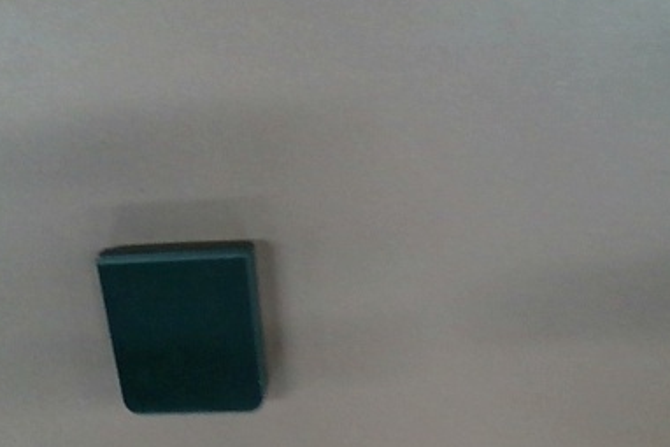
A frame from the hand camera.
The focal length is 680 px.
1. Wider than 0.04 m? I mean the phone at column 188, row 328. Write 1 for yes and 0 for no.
1
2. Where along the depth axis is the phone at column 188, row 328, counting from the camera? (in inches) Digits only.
12.4
